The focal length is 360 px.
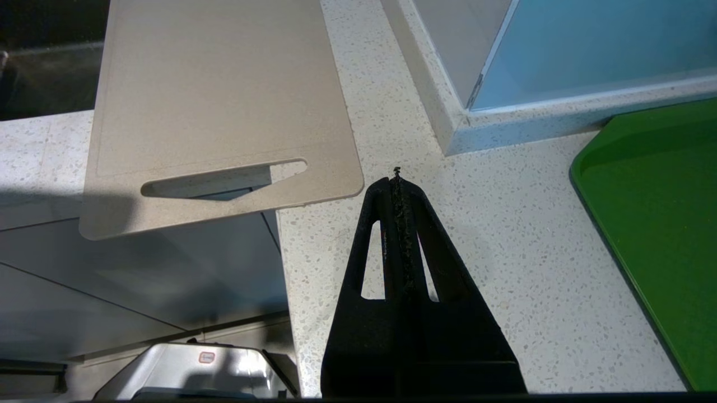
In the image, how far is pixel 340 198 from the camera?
34.2 centimetres

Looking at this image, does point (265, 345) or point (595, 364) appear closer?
point (595, 364)

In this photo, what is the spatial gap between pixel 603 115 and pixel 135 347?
1308 millimetres

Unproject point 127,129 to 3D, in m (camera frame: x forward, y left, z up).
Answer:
(0.343, 0.222, 0.071)

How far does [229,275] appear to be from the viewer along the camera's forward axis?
675 millimetres

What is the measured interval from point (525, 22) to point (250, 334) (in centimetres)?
118.6

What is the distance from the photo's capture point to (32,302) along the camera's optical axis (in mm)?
604

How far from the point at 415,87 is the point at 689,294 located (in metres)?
0.32

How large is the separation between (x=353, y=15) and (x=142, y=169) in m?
0.31

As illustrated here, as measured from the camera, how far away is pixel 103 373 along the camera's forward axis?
1140mm

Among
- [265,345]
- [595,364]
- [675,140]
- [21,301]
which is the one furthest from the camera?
[265,345]

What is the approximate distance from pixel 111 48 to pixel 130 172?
0.506 ft

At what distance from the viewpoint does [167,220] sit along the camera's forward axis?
12.59 inches

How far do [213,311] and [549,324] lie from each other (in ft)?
2.70

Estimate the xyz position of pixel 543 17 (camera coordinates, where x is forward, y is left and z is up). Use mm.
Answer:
(276, -141, 143)

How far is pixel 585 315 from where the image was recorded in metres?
0.30

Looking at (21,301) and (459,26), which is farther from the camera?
(21,301)

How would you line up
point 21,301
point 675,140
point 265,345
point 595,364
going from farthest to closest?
point 265,345 > point 21,301 > point 675,140 > point 595,364

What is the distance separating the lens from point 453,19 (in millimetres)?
338

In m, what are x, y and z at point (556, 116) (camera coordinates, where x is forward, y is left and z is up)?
(0.366, -0.200, 0.088)

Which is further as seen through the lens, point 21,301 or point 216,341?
point 216,341

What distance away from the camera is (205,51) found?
382 mm

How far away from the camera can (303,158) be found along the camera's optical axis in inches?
13.79
